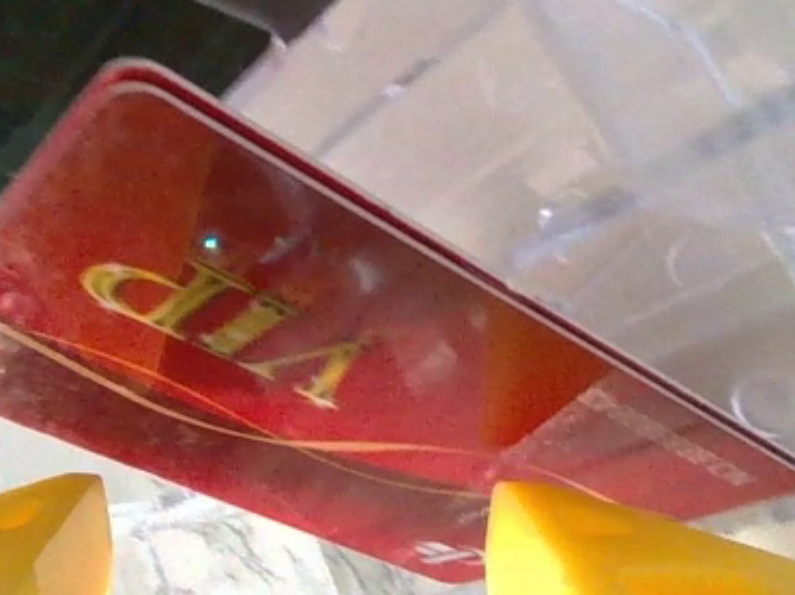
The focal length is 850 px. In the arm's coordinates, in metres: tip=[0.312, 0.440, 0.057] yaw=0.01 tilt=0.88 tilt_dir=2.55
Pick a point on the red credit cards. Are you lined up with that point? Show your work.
Red credit cards: at (316, 316)
Spot straight below the gripper: (305, 518)
Gap right in the image ≈ 0.013 m
Gap up in the image ≈ 0.025 m
Image right, in the arm's axes = (cos(yaw), sin(yaw)) = (cos(0.01), sin(0.01)) = (1.000, 0.010)
Image up, in the arm's axes = (-sin(yaw), cos(yaw)) = (-0.010, 1.000)
Move = gap right × image right + gap up × image up = 0.013 × (1.000, 0.010) + 0.025 × (-0.010, 1.000) = (0.013, 0.025) m
Target = tip + move = (0.312, 0.440) + (0.013, 0.025) = (0.325, 0.465) m
Distance to move = √(0.013² + 0.025²) = 0.028 m
Lined up (within 0.02 m)? 0.028 ≥ 0.02, so no
